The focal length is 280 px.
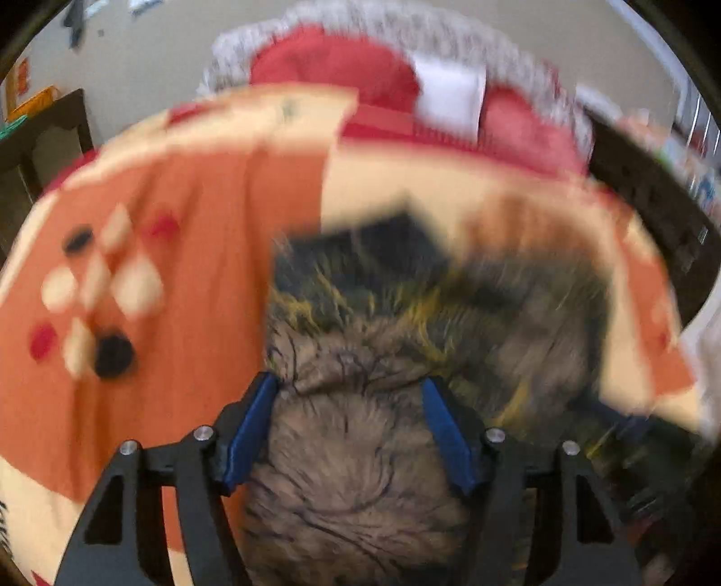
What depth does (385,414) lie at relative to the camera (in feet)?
0.333

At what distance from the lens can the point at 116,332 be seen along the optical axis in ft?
0.357

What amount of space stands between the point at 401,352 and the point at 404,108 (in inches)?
21.04

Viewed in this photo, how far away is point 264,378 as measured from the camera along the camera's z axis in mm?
99

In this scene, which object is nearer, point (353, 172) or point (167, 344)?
point (167, 344)

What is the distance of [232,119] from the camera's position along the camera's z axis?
19.8cm

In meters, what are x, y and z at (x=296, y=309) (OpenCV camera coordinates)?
(-0.024, 0.001, 0.124)

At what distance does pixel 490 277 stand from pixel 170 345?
0.171 m

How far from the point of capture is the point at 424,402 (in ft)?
0.340

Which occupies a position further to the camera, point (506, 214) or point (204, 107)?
point (204, 107)

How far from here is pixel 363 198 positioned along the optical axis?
6.10 inches

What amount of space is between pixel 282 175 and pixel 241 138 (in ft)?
0.235

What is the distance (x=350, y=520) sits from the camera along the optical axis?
71mm

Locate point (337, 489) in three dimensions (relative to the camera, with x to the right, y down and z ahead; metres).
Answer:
(-0.004, 0.061, 0.078)

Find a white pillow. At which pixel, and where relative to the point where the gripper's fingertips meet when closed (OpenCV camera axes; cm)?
(451, 95), offset (24.6, -54.4, 35.2)

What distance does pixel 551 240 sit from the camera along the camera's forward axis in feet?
0.490

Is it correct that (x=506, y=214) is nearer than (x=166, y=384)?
No

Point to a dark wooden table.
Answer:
[56, 120]

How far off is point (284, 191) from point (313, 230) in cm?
3.7
